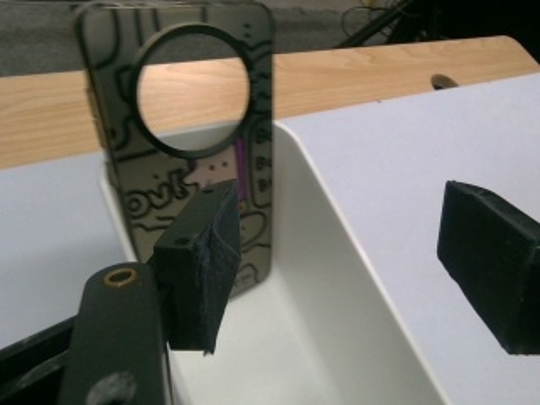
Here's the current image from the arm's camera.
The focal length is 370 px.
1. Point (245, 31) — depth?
15.6 centimeters
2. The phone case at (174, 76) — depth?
35.3 centimeters
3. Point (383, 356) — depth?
17.1 centimeters
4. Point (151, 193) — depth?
16.6 centimeters
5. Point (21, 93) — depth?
29.8 centimeters
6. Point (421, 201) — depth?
32.6 centimeters
